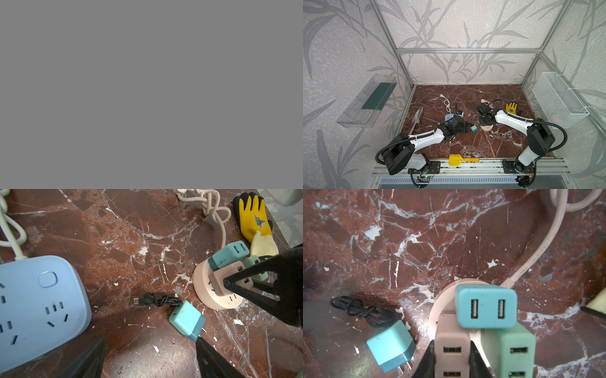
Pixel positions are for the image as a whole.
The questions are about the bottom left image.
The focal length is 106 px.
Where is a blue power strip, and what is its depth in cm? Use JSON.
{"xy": [41, 303], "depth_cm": 11.2}
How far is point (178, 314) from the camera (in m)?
0.163
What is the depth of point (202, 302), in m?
0.211
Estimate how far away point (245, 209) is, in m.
0.322
